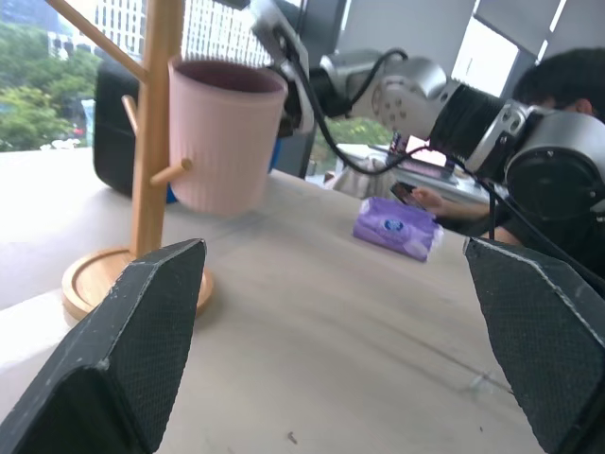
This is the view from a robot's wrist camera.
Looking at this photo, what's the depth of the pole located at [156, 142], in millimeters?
It's about 247 millimeters away.

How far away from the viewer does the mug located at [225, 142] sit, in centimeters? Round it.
Its depth is about 23 centimeters.

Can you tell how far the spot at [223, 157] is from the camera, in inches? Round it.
The camera is 9 inches from the spot at [223, 157].

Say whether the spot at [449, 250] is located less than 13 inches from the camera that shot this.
Nope.

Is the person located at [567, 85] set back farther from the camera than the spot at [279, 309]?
Yep.

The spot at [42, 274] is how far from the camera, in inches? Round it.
It's roughly 12 inches from the lens.

